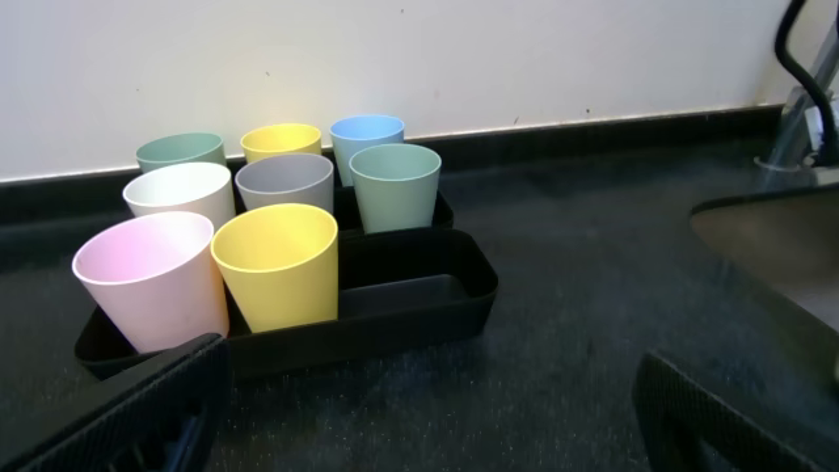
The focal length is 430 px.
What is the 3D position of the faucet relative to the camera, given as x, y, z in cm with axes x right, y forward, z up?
(45.3, 50.1, 10.3)
